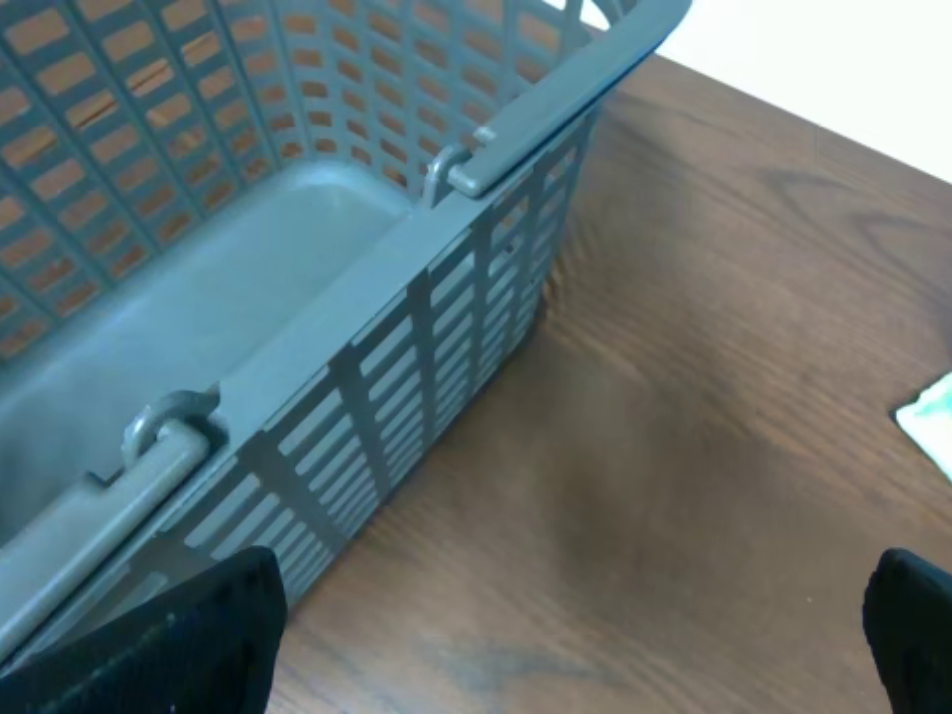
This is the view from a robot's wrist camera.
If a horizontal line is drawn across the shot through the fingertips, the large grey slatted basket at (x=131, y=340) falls above it.
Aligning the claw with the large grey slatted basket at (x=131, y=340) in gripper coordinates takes 290 mm to the left and 102 mm down.
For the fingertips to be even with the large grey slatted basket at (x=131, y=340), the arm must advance 311 mm.
